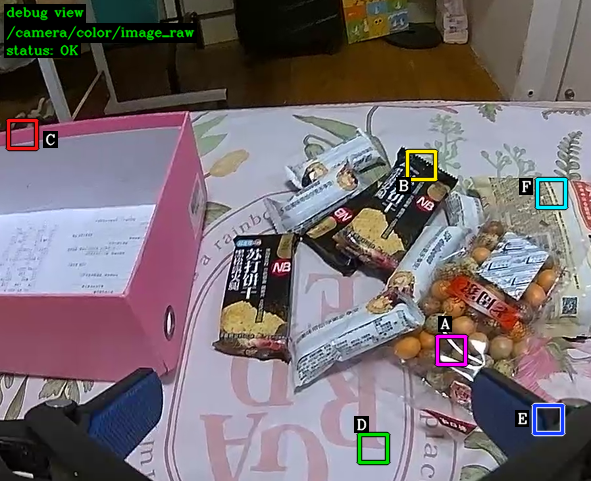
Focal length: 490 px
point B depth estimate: 45.4 cm
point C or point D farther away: point C
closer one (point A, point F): point A
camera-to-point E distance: 9.4 cm
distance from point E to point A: 23.9 cm
